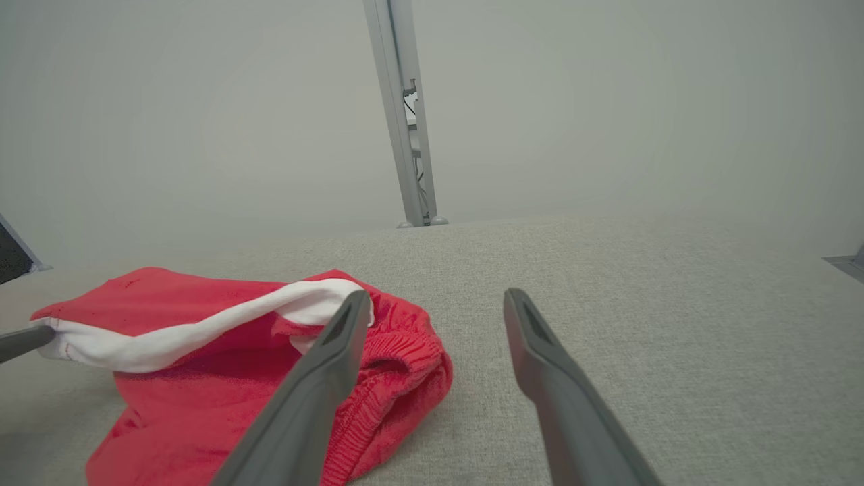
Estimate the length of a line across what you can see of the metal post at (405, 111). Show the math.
Actual size ≈ 7.1 cm
Edge pixels: (385, 115), (424, 109)
Apparent size = √((424 - 385)² + (115 - 109)²) = 39 px
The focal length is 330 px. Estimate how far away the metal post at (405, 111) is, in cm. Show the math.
Distance from the camera = focal length · actual size / apparent size = 330 · 7.1 / 39 = 60.1 cm
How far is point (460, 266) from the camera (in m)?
0.309
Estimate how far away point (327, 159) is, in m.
0.649
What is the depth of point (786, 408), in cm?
16.2
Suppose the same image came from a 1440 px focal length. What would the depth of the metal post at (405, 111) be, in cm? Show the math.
Distance from the camera = focal length · actual size / apparent size = 1440 · 7.1 / 39 = 262.2 cm
